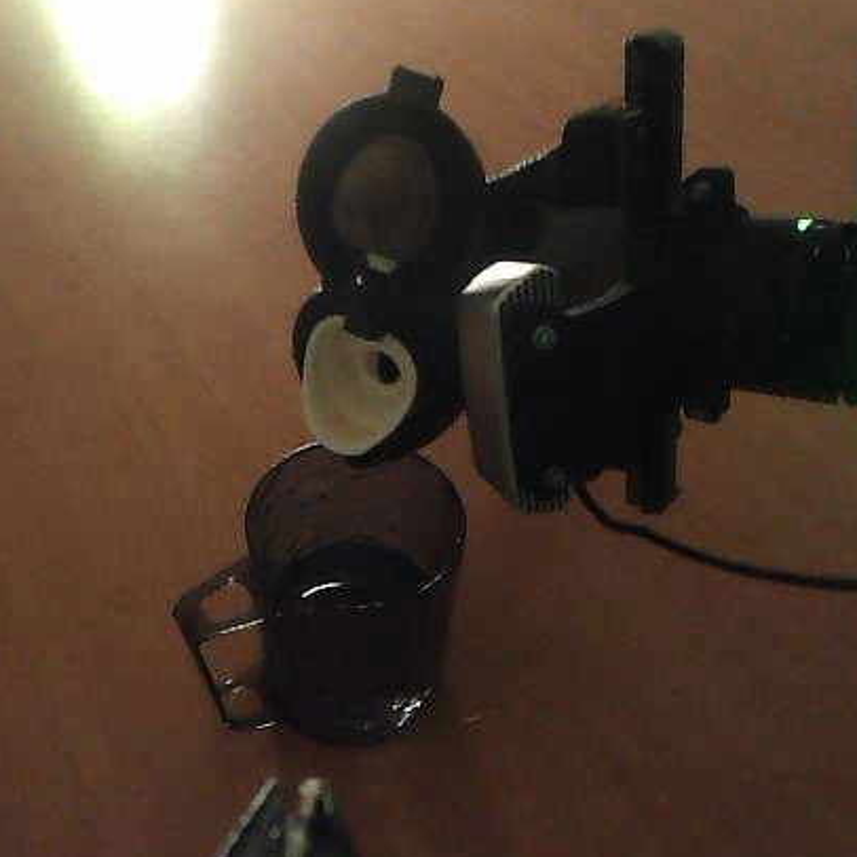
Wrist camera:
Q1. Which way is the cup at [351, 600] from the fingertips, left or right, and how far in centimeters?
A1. 0.4 right

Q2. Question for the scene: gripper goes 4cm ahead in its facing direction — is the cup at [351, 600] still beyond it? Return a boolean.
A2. True

